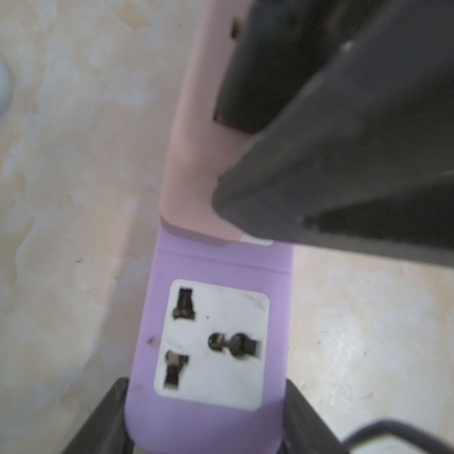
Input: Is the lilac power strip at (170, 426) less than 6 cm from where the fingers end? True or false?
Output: true
